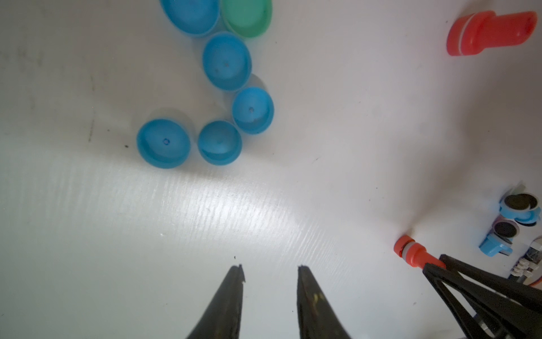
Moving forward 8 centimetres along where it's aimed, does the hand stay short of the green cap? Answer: nope
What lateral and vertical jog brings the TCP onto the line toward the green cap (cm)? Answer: 1.2 to the left; 10.9 up
